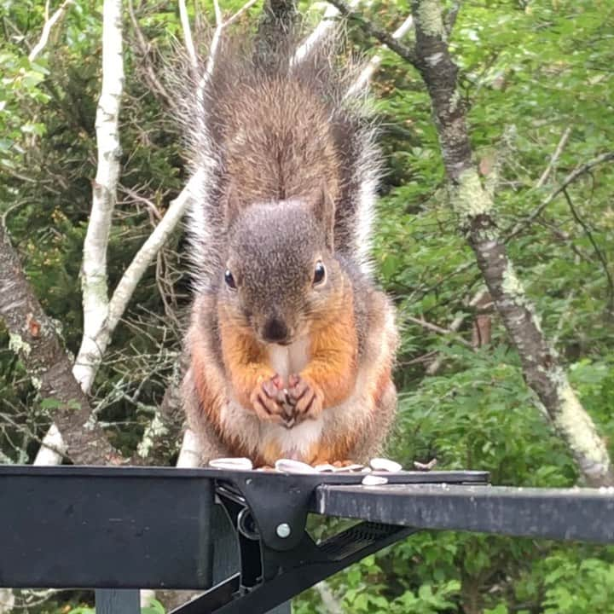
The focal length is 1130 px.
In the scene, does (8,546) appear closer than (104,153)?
Yes

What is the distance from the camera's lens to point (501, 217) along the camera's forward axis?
4422mm

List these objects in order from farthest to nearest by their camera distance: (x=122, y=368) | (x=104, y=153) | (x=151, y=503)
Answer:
(x=122, y=368) → (x=104, y=153) → (x=151, y=503)

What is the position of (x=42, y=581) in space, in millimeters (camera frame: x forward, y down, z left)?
(1437, 349, 337)

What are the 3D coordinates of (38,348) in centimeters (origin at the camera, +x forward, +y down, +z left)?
(383, 14, 91)

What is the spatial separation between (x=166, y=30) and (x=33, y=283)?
7.00 ft

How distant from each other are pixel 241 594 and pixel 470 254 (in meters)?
3.23

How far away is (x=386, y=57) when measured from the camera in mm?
4602

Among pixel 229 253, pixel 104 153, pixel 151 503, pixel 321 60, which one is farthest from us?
pixel 104 153

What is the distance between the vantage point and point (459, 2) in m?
3.68

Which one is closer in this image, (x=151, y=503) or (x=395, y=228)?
(x=151, y=503)

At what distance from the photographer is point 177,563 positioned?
1.43 metres

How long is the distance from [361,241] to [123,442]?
13.6 feet

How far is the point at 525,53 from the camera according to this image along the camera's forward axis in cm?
408

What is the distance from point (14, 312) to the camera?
3.80m

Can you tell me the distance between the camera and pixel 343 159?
8.96 ft

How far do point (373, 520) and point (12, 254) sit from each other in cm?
288

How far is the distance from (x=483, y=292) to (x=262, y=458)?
11.8 feet

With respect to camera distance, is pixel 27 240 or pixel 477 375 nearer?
pixel 477 375

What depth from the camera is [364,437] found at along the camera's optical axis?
8.11ft

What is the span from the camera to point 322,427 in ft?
7.73

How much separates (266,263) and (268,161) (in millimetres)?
413

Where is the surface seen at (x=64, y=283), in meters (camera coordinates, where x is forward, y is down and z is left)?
(6.80, -0.14, 1.46)
